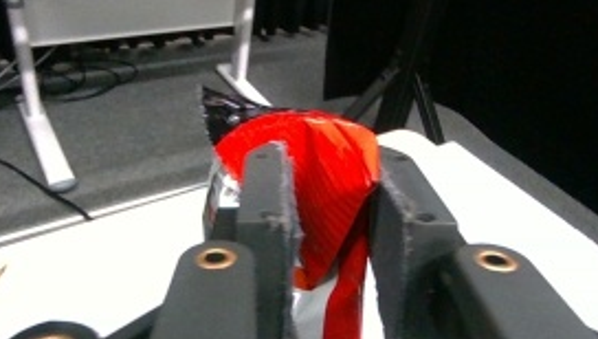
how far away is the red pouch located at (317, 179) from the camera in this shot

0.10 metres

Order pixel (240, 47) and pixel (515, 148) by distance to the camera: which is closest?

pixel (515, 148)

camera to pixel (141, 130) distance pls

1.53 metres

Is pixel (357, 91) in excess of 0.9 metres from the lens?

yes

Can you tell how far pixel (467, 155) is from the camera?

0.51 metres

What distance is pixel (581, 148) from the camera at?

1.26 metres

